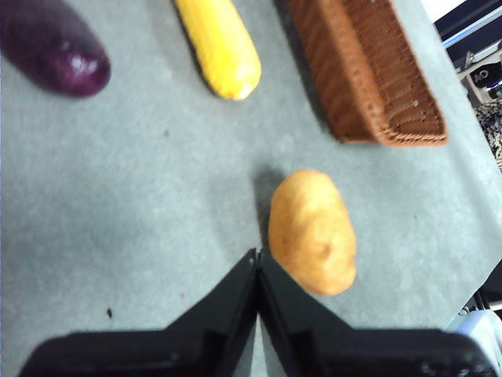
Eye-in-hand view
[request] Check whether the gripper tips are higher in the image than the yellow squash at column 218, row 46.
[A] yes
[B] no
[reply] [B] no
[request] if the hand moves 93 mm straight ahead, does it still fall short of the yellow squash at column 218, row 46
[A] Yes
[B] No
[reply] [A] Yes
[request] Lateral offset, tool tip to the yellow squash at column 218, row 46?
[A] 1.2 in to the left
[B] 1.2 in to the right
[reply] [A] 1.2 in to the left
